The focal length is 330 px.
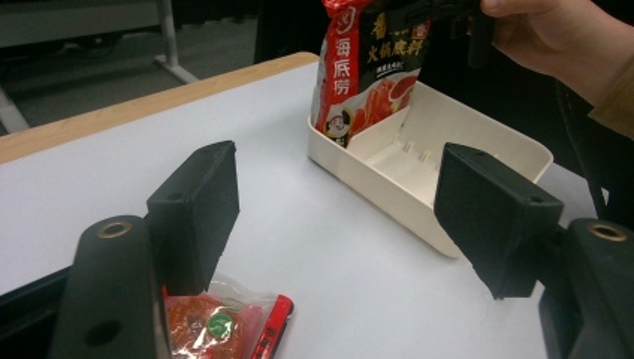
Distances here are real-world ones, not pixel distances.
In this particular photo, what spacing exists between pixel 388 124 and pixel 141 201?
0.945ft

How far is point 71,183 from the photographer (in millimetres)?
314

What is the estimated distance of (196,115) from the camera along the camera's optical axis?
433 mm

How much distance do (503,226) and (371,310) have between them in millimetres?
217

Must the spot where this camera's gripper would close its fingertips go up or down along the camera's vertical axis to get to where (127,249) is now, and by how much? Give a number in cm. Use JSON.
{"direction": "down", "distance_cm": 1.8}

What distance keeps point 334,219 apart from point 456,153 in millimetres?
250

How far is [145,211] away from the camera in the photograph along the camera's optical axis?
12.00 inches

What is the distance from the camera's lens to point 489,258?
83mm

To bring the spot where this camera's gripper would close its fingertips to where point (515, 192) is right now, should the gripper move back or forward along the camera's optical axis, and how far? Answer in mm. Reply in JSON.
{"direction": "back", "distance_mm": 32}

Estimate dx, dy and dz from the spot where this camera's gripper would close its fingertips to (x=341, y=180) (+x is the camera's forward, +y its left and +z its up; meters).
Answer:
(0.268, -0.024, -0.005)

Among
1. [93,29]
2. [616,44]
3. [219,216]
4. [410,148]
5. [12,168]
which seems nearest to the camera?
[219,216]

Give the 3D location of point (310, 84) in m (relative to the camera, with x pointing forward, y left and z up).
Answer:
(0.558, 0.012, 0.164)

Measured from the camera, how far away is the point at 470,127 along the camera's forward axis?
380 millimetres

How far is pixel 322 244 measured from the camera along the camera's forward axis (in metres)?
0.313

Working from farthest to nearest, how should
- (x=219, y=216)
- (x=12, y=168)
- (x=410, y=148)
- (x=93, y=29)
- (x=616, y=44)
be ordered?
(x=93, y=29) → (x=410, y=148) → (x=12, y=168) → (x=616, y=44) → (x=219, y=216)

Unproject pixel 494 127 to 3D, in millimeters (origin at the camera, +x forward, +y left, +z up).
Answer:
(363, -199, 58)

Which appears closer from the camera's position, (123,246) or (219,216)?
(123,246)

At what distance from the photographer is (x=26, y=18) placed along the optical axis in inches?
50.42

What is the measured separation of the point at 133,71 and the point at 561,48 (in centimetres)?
197.2

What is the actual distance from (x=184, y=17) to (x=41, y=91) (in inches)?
42.42

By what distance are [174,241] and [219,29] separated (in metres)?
2.660

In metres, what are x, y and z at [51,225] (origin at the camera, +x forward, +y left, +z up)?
(0.278, 0.230, -0.039)

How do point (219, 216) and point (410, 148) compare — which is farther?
point (410, 148)

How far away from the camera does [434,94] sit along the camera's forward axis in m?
0.395

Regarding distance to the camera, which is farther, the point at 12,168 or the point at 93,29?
the point at 93,29

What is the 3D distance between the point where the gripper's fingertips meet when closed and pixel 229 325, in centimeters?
17.1

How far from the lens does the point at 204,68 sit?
189.2 centimetres
